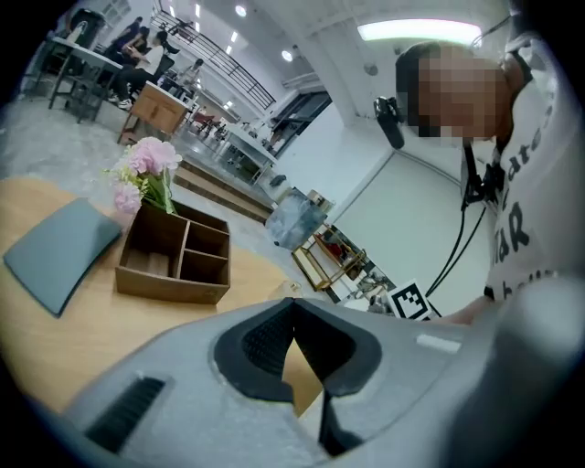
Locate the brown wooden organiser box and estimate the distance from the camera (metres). (178, 256), 0.20 m
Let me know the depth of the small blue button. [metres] not visible
